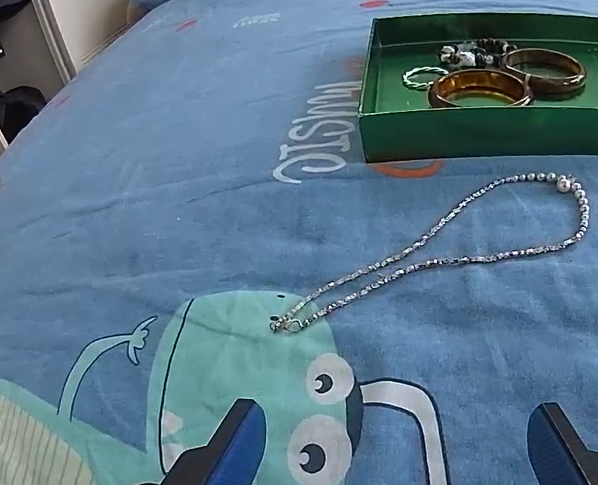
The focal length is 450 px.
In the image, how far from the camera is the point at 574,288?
0.179 m

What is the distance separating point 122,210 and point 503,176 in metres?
0.269

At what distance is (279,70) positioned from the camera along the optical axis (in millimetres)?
448

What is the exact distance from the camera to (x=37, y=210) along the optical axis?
0.395 m

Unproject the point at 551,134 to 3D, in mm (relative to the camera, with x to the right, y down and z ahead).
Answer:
(149, -70, 239)

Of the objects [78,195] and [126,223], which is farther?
[78,195]

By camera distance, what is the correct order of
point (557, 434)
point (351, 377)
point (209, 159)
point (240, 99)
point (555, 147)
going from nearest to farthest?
1. point (557, 434)
2. point (351, 377)
3. point (555, 147)
4. point (209, 159)
5. point (240, 99)

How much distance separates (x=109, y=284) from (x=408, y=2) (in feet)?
1.752

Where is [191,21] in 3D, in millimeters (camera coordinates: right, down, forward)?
(-226, -426, 793)

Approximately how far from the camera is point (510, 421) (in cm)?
15.2

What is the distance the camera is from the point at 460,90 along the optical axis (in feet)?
1.059

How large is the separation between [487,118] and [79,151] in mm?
422

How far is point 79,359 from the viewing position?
0.240 m

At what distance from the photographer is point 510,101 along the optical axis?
298 millimetres

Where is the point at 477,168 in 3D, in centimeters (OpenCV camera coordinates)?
(10.4, -4.6, 25.4)

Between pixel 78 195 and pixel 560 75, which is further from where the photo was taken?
pixel 78 195

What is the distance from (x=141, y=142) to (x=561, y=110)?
356 mm

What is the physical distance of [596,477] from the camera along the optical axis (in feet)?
0.214

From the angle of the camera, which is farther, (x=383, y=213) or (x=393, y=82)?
(x=393, y=82)

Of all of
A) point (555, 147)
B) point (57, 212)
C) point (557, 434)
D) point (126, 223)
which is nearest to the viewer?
point (557, 434)

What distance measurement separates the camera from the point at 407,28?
411 mm

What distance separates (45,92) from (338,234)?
152.0 cm

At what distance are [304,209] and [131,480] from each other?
0.572ft
